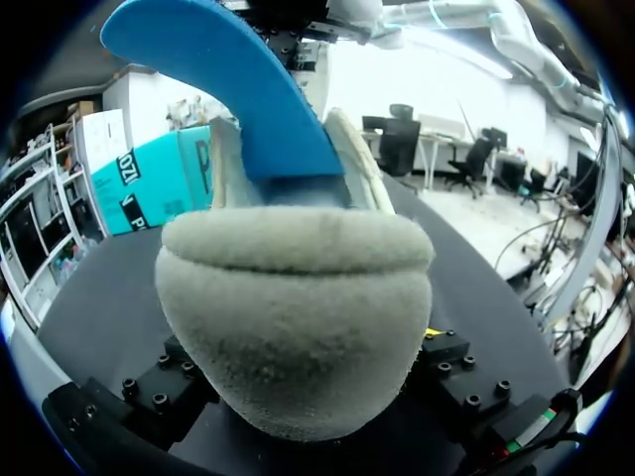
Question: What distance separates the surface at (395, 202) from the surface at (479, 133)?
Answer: 4.19m.

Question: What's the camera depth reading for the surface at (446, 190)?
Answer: 2.56m.

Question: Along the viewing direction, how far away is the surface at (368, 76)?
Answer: 2.26m.

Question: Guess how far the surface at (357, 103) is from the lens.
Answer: 2.49m.

